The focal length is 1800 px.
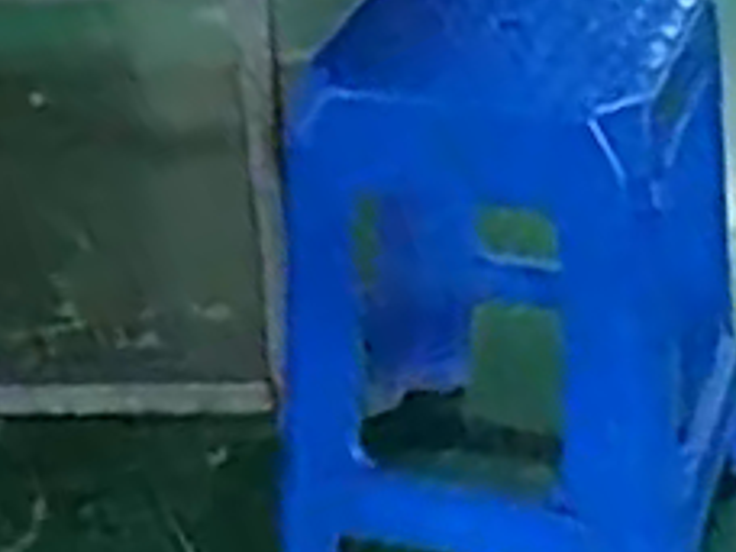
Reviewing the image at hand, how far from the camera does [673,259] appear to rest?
157.4 cm

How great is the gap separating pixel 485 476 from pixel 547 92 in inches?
18.44

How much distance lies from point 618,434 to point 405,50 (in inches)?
15.47

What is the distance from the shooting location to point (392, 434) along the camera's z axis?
1840 mm

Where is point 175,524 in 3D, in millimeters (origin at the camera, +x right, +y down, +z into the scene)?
(-187, 242, 1738)

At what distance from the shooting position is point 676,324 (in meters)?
1.604

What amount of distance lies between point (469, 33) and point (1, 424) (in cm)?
62.7

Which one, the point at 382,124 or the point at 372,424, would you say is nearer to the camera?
the point at 382,124

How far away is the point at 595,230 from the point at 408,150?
18.0 cm

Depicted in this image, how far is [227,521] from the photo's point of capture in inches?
68.48

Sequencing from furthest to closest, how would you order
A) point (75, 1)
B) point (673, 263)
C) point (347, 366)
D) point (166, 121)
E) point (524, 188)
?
point (166, 121)
point (75, 1)
point (347, 366)
point (673, 263)
point (524, 188)

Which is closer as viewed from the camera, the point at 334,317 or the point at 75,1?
the point at 334,317

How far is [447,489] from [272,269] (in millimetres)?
260

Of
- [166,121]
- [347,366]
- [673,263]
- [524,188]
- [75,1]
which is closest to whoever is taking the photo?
[524,188]

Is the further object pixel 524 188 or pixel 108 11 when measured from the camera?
pixel 108 11

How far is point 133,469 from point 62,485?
77 mm

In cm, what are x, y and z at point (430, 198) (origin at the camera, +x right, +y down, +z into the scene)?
(5.7, -7.0, 163.9)

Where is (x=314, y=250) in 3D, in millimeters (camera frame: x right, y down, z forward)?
(-48, -23, 1602)

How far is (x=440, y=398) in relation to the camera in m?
1.862

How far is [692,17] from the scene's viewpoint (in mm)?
1516

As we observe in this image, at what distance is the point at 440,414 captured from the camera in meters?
1.843

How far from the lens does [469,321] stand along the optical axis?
70.91 inches

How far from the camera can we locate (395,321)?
1750mm
